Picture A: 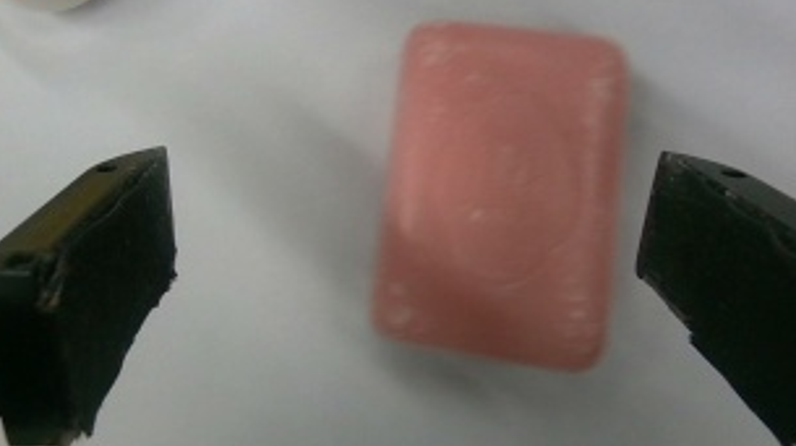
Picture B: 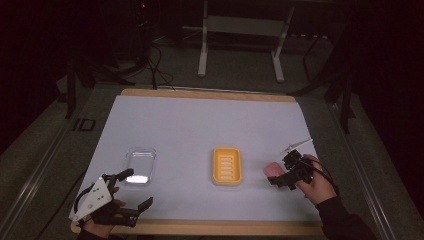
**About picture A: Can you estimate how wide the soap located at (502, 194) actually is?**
2.0 in.

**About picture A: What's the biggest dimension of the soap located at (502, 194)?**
2.9 in.

